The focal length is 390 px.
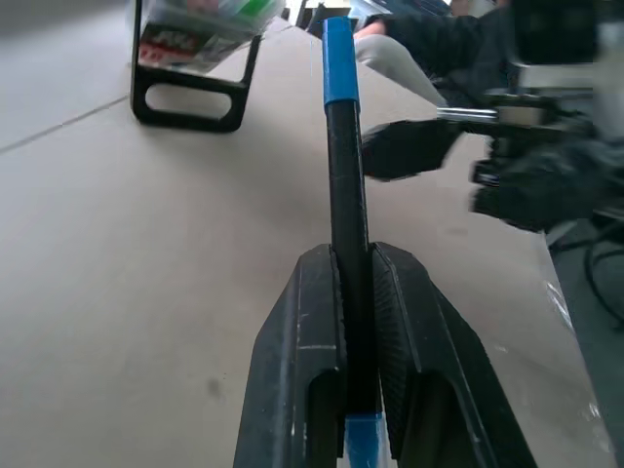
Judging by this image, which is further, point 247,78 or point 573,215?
point 247,78

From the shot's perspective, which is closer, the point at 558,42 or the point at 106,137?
the point at 558,42

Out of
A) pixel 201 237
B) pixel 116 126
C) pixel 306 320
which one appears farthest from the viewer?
pixel 116 126

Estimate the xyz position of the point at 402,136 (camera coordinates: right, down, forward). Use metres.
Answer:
(0.041, -0.046, 0.179)

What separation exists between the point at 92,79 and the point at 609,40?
30.7 centimetres

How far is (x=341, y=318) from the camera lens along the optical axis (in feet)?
0.214

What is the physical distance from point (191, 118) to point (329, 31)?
0.179 m

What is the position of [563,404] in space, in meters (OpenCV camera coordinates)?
(0.153, 0.103, 0.232)

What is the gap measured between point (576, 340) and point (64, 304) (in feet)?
1.082

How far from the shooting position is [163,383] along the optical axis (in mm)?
151

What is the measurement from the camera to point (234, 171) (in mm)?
265

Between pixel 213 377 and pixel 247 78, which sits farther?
pixel 247 78

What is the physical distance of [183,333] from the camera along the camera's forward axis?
0.169 meters

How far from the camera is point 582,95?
0.166 metres

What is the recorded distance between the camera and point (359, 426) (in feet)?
0.251

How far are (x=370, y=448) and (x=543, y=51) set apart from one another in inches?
7.00

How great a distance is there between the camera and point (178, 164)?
24.7cm

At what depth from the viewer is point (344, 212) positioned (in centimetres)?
9.3

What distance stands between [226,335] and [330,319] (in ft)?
0.407

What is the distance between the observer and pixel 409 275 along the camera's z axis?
3.00 inches

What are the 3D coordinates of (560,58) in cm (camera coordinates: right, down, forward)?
(10.8, -7.8, 16.6)

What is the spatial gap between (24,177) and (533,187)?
0.234m

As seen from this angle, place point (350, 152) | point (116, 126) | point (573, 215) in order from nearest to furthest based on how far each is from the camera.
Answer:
1. point (350, 152)
2. point (573, 215)
3. point (116, 126)
